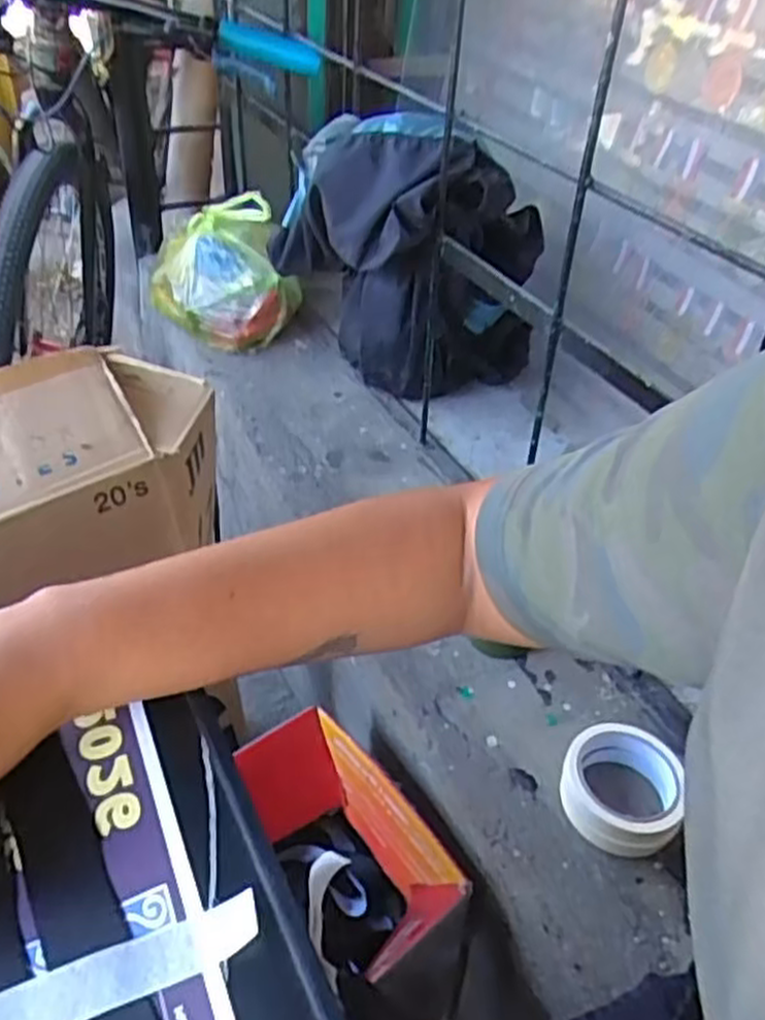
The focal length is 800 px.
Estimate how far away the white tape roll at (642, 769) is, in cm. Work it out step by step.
Edge pixels: (621, 723), (622, 858)
Physical span ≈ 11.2 cm
Span in the image = √((622 - 621)² + (858 - 723)²) = 135 px
Distance from the camera = focal length × physical span / span in the image = 800 × 11.2 / 135 = 66.4 cm
